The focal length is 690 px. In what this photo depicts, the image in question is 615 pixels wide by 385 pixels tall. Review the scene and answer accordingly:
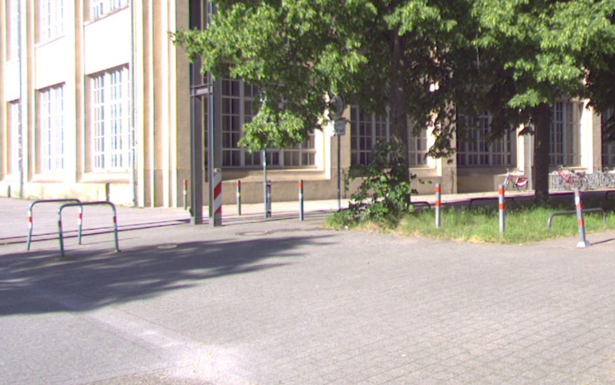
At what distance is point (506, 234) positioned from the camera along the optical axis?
37.2 ft

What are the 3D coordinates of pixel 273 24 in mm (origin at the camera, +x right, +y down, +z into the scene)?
(-520, -2608, 11136)

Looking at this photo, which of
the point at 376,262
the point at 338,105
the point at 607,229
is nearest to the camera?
the point at 376,262

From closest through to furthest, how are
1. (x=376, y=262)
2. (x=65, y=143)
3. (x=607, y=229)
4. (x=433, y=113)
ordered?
(x=376, y=262) → (x=607, y=229) → (x=433, y=113) → (x=65, y=143)

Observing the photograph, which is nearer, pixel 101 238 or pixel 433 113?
pixel 101 238

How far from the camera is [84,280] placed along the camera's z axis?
10102 millimetres

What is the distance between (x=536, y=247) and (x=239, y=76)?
223 inches

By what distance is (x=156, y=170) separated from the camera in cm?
2249

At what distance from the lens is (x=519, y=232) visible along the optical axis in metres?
12.6

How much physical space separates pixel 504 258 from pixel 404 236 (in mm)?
3188

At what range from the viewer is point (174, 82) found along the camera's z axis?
22.2m

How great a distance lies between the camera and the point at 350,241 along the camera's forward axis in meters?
12.8

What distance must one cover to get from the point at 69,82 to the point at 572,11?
20826 mm

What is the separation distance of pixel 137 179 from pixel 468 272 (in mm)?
15809

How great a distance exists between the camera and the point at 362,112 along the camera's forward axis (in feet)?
62.2

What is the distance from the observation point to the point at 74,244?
575 inches

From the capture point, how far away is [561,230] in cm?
1302

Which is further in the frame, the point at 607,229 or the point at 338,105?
the point at 338,105

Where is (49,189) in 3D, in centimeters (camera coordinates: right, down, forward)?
(-1010, -15, 2949)

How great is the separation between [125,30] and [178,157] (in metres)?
5.08

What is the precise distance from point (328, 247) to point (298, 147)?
6.39 ft

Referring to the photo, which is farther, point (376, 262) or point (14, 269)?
point (14, 269)

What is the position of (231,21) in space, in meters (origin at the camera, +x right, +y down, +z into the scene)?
(-1.26, -2.85, 12.06)
